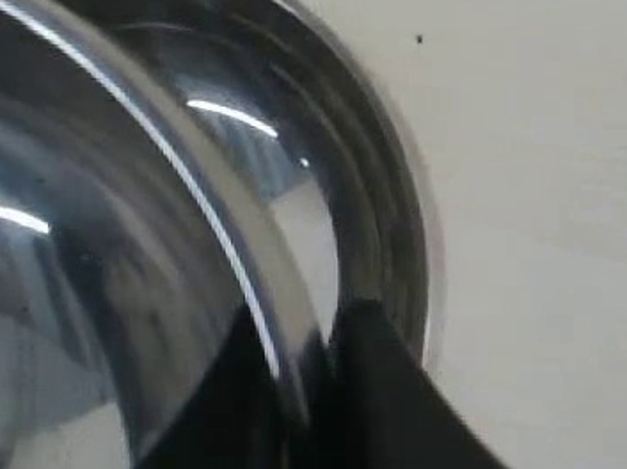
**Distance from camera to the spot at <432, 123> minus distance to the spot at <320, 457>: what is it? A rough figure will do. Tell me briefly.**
5 inches.

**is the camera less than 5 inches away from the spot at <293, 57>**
No

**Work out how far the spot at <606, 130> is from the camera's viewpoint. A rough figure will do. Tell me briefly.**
Close to 8 inches.

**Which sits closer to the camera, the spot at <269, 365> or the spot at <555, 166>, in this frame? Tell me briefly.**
The spot at <269, 365>, it seems.

